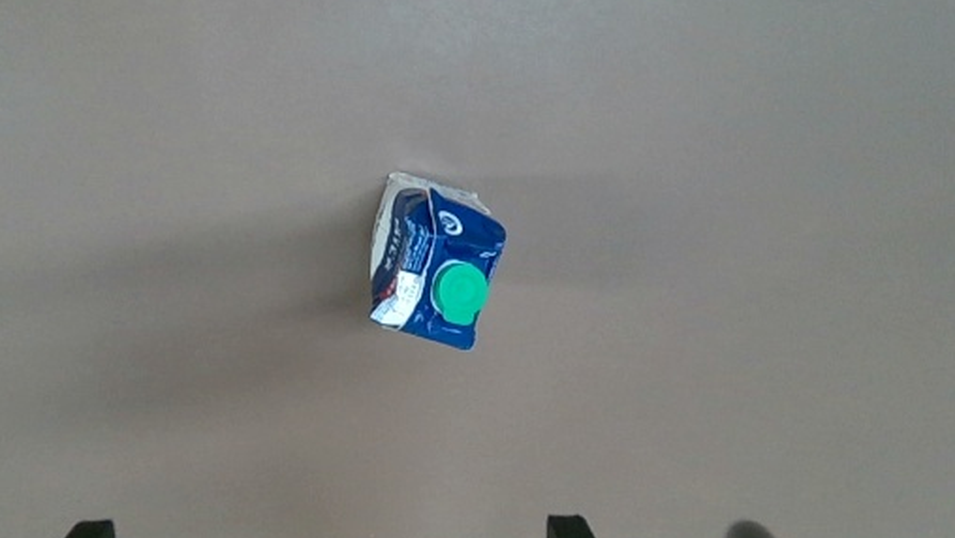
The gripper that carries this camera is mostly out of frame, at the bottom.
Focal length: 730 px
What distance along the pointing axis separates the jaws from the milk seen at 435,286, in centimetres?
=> The milk seen at 435,286: 25.7cm.
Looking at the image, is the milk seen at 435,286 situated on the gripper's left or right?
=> Looks like right.
